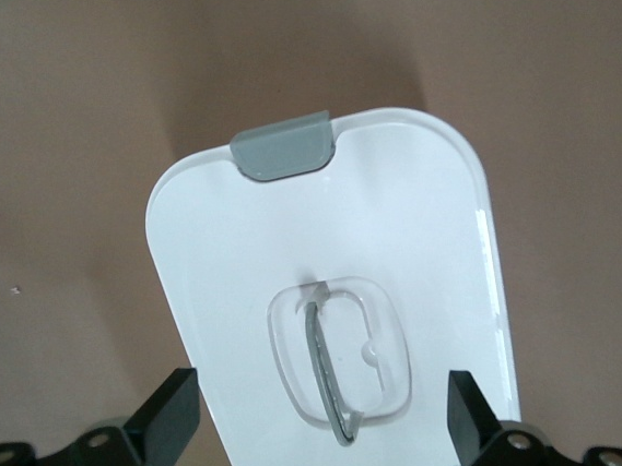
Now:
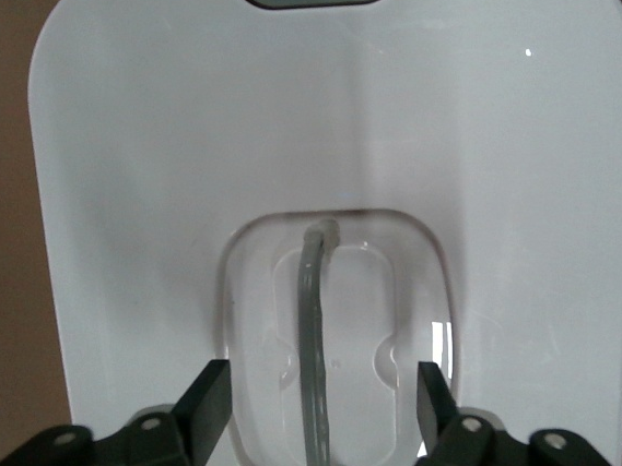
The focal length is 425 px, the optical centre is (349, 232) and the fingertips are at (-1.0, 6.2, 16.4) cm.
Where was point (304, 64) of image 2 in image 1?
[290, 208]
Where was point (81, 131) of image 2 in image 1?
[178, 261]
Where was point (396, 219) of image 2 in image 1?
[359, 280]
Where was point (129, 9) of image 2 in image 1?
[190, 195]
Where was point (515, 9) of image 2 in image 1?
[401, 162]
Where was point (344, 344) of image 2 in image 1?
[343, 348]
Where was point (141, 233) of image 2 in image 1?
[220, 307]
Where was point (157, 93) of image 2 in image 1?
[213, 234]
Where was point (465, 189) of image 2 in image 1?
[392, 260]
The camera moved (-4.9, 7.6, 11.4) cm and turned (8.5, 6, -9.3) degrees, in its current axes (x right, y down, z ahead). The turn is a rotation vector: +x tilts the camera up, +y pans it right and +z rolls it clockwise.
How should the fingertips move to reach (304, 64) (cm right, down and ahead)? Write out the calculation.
In image 1: (290, 208)
Lens distortion: small
Corrected for the turn = (290, 208) rotated by (-8.5, -6, 9.3) degrees = (243, 258)
Disparity in y = 258 - 64 = 194 px
Pixels from centre = 258 - 232 = 26 px
Depth = (focal length * move down - pixels from centre * move ahead) / disparity = (425 * 7.6 - 26 * 11.4) / 194 = (3230 - 296.4) / 194 = 2933.6 / 194 = 15.1 cm
Right of the camera = (x - centre x) * depth / focal length = (304 - 349) * 15.1 / 425 = -1.6 cm
Down from the camera = (y - centre y) * depth / focal length = (64 - 232) * 15.1 / 425 = -6.0 cm
From the fingertips = (right, down, depth) - fingertips = (-1.6, -6.0, 15.1) - (-1.0, 6.2, 16.4) = (-0.6, -12.2, -1.3) cm
Would the fingertips close on that exact spot? no
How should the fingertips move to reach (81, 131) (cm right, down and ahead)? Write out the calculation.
In image 1: (178, 261)
Lens distortion: small
Corrected for the turn = (178, 261) rotated by (-8.5, -6, 9.3) degrees = (112, 294)
Disparity in y = 294 - 131 = 163 px
Pixels from centre = 294 - 232 = 62 px
Depth = (focal length * move down - pixels from centre * move ahead) / disparity = (425 * 7.6 - 62 * 11.4) / 163 = (3230 - 706.8) / 163 = 2523.2 / 163 = 15.5 cm
Right of the camera = (x - centre x) * depth / focal length = (81 - 349) * 15.5 / 425 = -9.8 cm
Down from the camera = (y - centre y) * depth / focal length = (131 - 232) * 15.5 / 425 = -3.7 cm
From the fingertips = (right, down, depth) - fingertips = (-9.8, -3.7, 15.5) - (-1.0, 6.2, 16.4) = (-8.8, -9.9, -0.9) cm
Would the fingertips close on that exact spot? no
